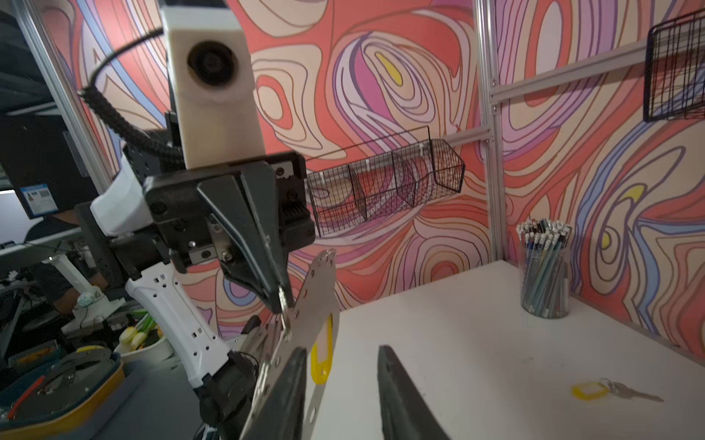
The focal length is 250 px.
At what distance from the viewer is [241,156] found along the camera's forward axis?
170 millimetres

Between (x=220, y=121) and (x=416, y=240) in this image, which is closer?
(x=220, y=121)

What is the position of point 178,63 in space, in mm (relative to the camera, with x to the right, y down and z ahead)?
(-69, -64, 108)

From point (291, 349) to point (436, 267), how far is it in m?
0.77

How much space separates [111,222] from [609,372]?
788mm

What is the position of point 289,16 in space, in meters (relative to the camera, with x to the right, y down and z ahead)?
(-0.119, -0.466, 0.602)

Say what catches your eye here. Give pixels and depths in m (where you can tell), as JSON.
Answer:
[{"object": "key", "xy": [633, 394]}, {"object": "pencil cup", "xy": [545, 281], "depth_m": 0.510}, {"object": "yellow tag", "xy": [320, 362]}]

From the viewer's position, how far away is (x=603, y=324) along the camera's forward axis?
18.96 inches

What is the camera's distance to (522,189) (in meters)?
0.68

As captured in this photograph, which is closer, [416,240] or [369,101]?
[369,101]

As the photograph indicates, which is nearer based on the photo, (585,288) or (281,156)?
(281,156)

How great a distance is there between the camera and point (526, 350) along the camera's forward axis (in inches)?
18.57

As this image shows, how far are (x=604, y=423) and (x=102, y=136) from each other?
3.595 feet

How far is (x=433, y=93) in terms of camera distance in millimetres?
683

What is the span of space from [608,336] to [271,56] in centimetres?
90.3

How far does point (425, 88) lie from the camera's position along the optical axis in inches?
26.63

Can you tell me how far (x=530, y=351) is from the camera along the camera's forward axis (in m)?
0.47

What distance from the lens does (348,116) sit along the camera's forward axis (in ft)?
2.19
